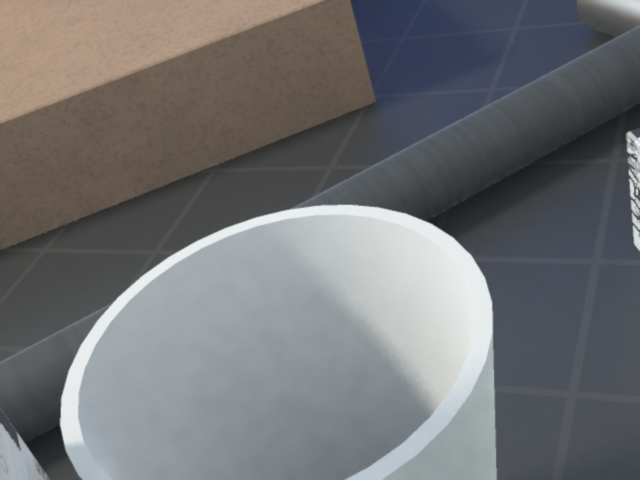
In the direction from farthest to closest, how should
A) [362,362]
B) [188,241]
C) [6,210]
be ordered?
[6,210]
[188,241]
[362,362]

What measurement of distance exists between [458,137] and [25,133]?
0.166m

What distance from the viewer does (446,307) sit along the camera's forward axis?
0.164 m

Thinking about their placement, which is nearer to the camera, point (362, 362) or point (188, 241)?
point (362, 362)

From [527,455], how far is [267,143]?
196mm

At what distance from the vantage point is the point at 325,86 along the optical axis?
0.374 m

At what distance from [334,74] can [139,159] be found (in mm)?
87

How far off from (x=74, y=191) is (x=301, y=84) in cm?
10.2

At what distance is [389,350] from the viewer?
0.187 m

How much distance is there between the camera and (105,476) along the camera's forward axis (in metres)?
0.135

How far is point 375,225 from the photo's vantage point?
0.559 feet

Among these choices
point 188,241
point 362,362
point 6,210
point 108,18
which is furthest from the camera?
point 108,18

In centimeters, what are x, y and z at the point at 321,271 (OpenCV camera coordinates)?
(0.0, 0.6, 18.2)

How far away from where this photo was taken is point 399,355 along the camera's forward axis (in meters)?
0.186

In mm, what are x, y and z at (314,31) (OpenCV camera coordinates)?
(-2, -83, 361)

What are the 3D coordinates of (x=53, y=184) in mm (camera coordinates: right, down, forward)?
(-106, -22, 361)

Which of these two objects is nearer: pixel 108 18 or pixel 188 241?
pixel 188 241

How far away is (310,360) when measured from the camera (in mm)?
193

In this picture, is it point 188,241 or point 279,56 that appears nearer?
point 188,241

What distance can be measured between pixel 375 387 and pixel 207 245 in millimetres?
49

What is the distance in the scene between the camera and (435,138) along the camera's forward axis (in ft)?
0.993

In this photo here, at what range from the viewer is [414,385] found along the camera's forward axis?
0.615ft

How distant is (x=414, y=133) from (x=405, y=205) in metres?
0.074
